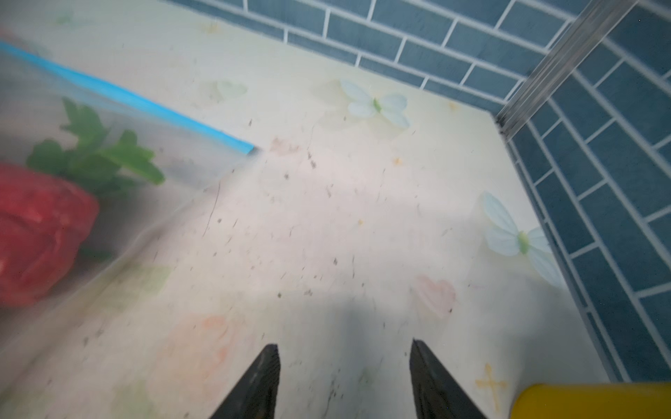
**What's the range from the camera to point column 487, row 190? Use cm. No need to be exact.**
30

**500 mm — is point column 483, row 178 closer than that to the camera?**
yep

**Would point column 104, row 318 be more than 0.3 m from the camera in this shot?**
nope

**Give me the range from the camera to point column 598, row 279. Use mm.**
289

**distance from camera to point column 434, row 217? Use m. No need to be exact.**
0.25

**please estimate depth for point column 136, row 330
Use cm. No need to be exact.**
14

